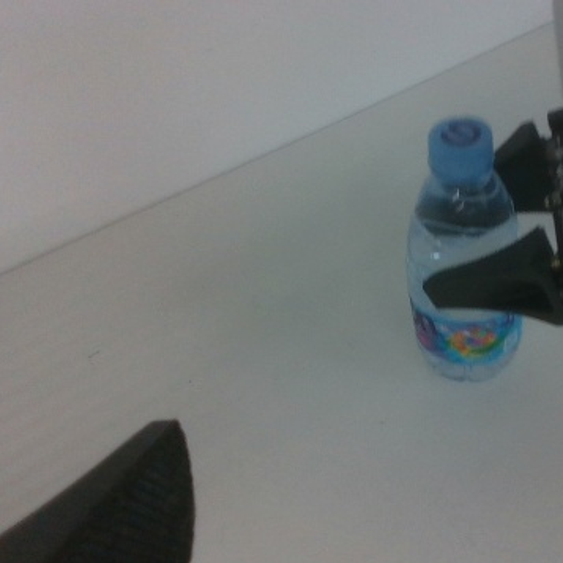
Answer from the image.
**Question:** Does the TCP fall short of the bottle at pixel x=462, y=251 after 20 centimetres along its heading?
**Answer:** Yes.

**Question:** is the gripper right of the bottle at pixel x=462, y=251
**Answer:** No.

